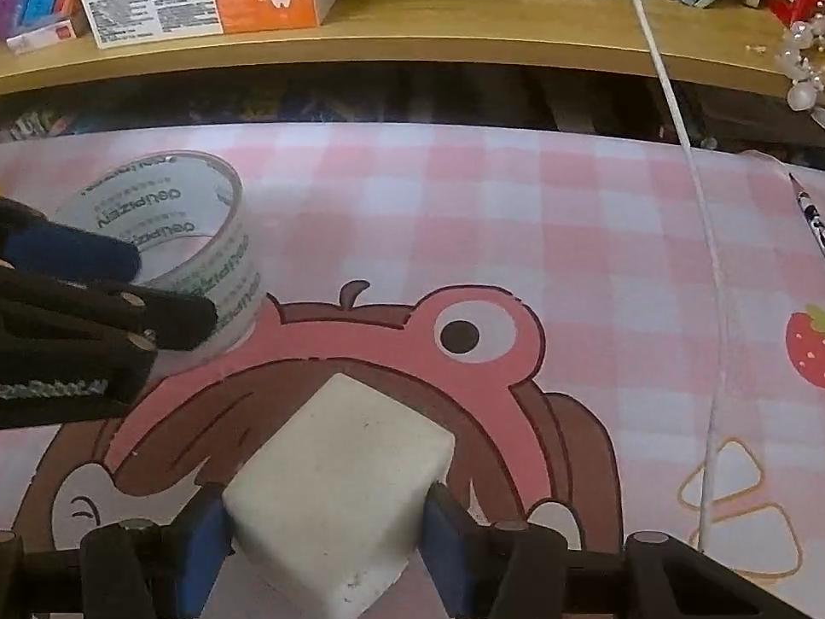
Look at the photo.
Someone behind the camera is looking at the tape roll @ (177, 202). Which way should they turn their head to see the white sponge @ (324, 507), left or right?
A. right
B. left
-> A. right
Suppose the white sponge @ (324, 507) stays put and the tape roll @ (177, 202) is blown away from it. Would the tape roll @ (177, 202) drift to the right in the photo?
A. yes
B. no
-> B. no
